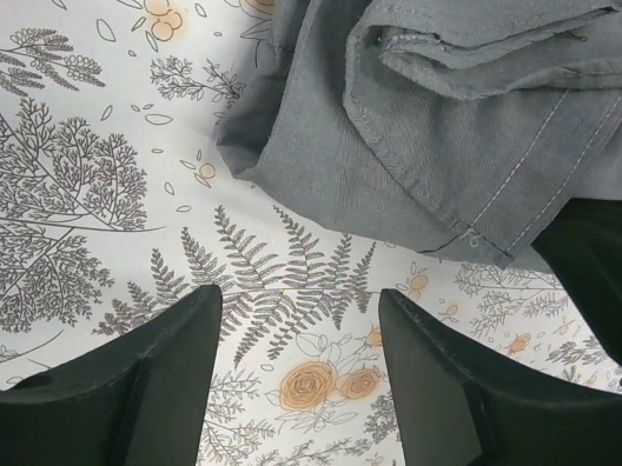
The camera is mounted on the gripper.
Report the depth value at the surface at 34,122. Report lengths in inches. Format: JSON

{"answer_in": 7.2}

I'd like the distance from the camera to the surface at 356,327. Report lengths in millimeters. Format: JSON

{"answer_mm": 295}

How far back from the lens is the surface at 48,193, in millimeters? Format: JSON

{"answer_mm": 195}

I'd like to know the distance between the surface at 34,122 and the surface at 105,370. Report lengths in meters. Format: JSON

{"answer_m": 0.145}

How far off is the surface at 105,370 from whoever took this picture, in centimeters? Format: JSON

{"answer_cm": 7.9}

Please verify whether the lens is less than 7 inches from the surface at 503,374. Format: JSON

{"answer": true}

